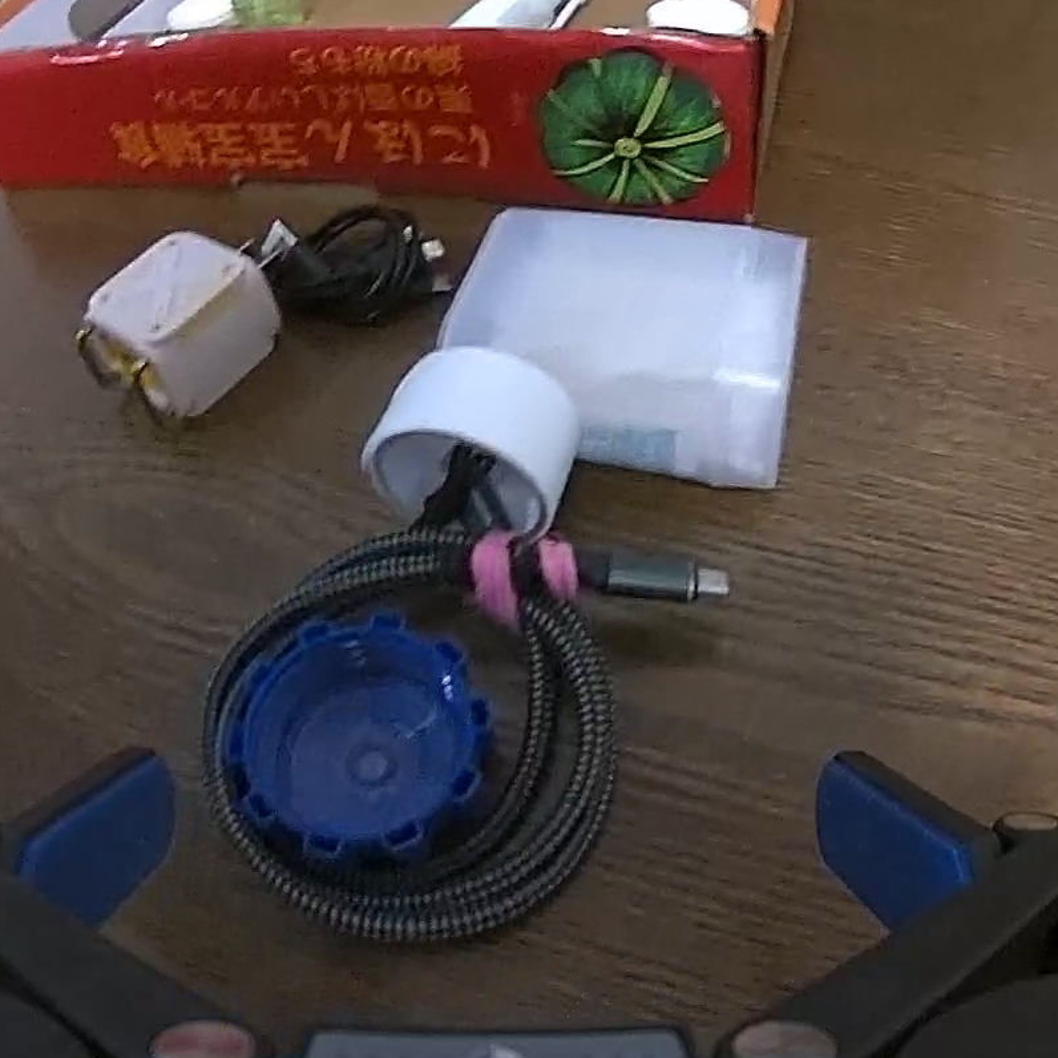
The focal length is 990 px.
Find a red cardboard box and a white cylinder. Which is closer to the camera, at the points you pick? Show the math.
Red cardboard box: at (364, 132), depth ≈ 31.0 cm
White cylinder: at (477, 437), depth ≈ 21.0 cm
Compare the depths: 21.0 < 31.0
Answer: white cylinder
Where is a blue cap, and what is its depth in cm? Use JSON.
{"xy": [358, 763], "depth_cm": 19.7}
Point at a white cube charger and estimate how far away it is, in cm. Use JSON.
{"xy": [178, 344], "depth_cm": 26.1}
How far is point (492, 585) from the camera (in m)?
0.21
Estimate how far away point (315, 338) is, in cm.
29.5
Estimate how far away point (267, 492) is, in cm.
26.1
